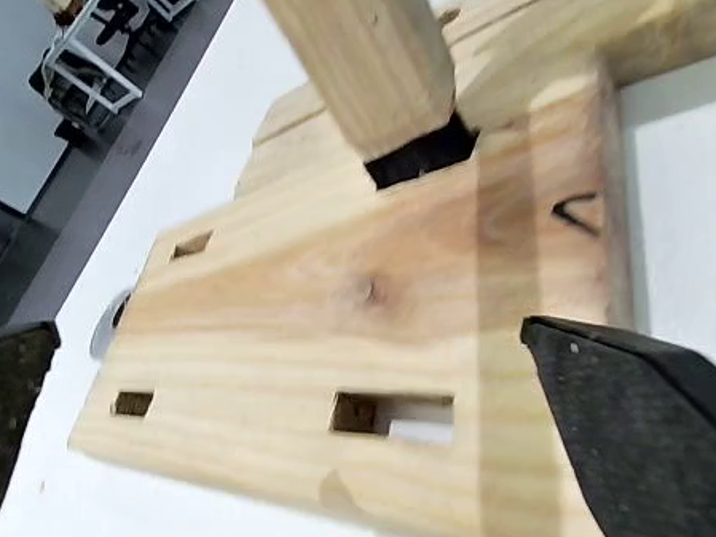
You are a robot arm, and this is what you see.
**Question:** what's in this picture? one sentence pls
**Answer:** A pale wooden board with rectangular slots lies on a white surface, with a wooden post standing at one of the openings and dark gripper fingers at the sides.

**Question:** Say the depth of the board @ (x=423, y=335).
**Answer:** 13.9 centimeters

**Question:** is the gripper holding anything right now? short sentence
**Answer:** No, nothing is held between the gripper's fingers.

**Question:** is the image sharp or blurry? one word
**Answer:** Blurry

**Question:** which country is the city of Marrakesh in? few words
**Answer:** Morocco, in North Africa

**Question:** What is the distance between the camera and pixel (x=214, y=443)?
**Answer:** 17.2 centimeters

